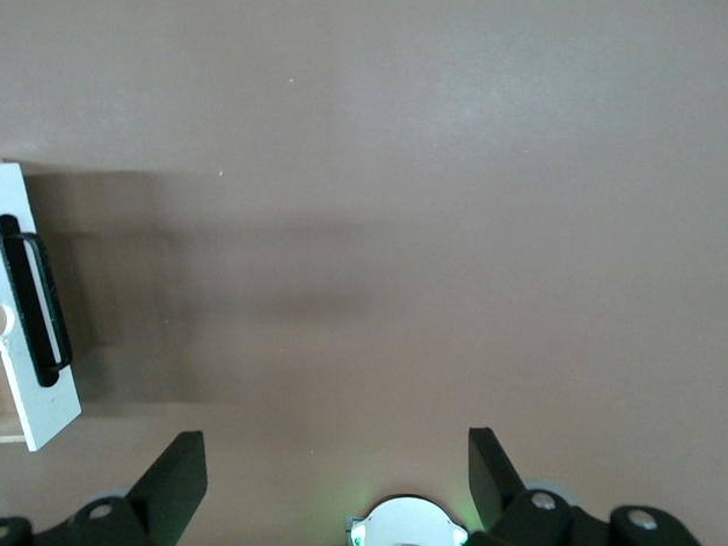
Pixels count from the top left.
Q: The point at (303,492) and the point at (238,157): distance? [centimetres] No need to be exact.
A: 53 centimetres
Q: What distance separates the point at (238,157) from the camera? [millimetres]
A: Its depth is about 596 millimetres.
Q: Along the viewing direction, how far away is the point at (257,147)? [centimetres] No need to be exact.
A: It's about 59 centimetres away.
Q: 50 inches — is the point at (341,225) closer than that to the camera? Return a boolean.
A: True
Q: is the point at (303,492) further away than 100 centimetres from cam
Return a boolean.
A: False
